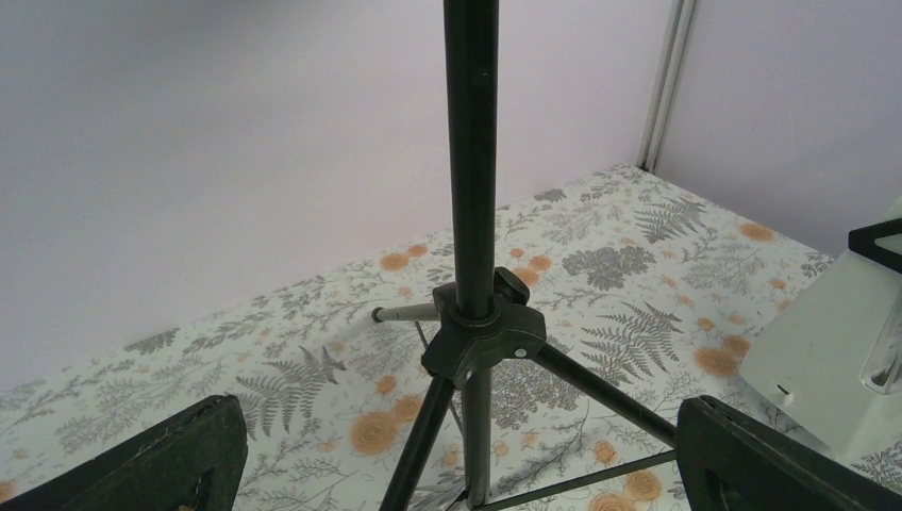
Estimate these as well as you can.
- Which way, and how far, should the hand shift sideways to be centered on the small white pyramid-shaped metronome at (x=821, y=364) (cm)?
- I'd say 30.3 cm to the right.
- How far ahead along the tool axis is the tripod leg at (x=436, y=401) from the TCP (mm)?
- Looks like 97 mm.
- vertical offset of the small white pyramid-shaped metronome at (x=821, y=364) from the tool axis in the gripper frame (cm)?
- It's 17.2 cm down.
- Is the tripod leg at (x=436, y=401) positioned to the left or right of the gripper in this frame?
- From what I can see, left.
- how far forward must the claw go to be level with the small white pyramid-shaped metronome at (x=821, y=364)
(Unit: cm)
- 23.8 cm from the fingertips.
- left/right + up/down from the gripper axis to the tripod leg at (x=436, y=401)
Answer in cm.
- Go 1.1 cm to the left and 8.5 cm down.
